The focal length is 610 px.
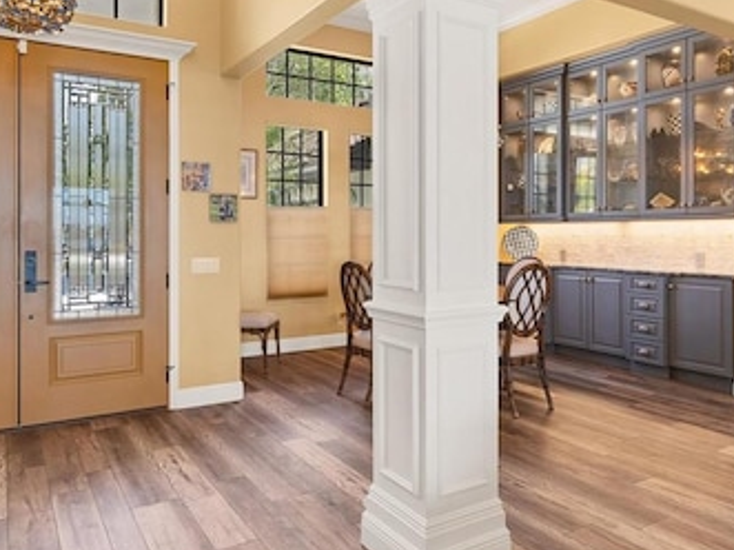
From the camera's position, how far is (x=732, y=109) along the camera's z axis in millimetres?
5108

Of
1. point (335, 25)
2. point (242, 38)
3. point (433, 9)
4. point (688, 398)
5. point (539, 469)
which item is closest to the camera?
point (433, 9)

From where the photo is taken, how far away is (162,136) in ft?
14.4

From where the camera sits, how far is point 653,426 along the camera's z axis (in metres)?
4.27

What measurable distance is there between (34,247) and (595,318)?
4.94 metres

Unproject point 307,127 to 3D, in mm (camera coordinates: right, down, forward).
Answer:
(-680, -1646, 6634)

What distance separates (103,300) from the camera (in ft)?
14.1

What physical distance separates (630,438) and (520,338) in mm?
999

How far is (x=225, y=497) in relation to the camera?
3.10 m

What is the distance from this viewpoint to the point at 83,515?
2.89 metres

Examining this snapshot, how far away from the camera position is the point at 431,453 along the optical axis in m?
2.39

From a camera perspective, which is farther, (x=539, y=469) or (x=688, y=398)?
(x=688, y=398)

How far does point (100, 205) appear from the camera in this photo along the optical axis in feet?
13.9

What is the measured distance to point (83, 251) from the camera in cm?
418

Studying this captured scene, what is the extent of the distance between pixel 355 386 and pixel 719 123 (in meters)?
3.82

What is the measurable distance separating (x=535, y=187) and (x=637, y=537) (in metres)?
4.61

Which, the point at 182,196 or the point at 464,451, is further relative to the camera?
the point at 182,196

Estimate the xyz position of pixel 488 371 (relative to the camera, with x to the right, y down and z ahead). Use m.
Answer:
(0.49, 0.39, 2.57)

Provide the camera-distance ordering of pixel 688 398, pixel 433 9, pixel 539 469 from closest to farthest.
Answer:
1. pixel 433 9
2. pixel 539 469
3. pixel 688 398

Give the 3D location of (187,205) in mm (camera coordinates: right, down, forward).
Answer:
(-1372, -538, 4538)

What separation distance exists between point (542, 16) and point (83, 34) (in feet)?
15.6

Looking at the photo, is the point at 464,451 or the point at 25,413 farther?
the point at 25,413

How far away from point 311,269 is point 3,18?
170 inches
